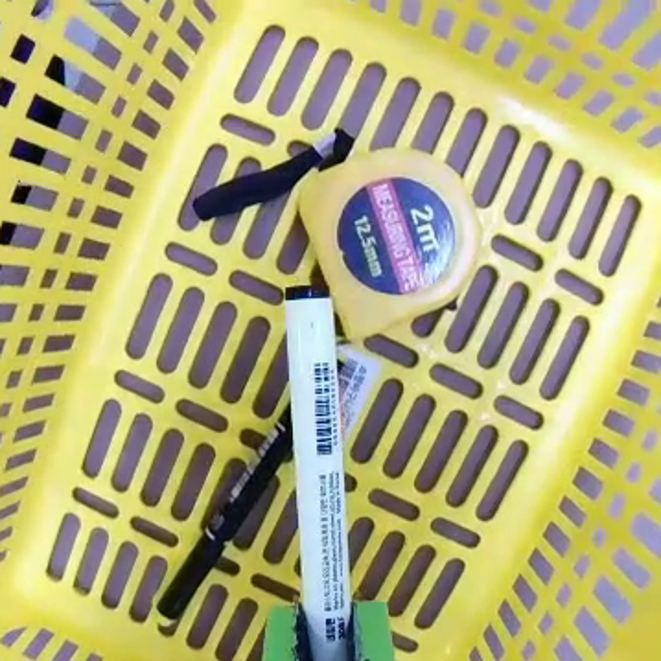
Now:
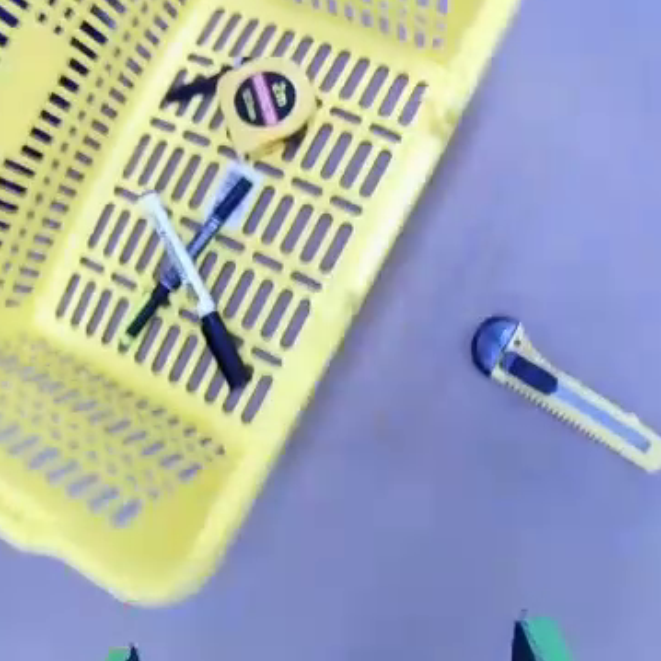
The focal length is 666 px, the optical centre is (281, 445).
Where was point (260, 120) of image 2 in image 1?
[390, 277]
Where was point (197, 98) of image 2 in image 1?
[253, 209]
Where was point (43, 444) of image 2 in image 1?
out of view
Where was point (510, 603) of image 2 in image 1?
out of view
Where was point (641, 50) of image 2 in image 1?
out of view
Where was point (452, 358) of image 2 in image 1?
hidden
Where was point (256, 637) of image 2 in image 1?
out of view
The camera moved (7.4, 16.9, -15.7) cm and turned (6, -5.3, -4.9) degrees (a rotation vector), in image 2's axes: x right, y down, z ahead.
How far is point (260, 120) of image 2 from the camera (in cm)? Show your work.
In image 1: (390, 277)
Lens distortion: too large to triangulate
Estimated depth: about 37.4 cm
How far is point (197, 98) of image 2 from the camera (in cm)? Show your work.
In image 1: (253, 209)
Lens distortion: too large to triangulate
Estimated depth: about 40.1 cm
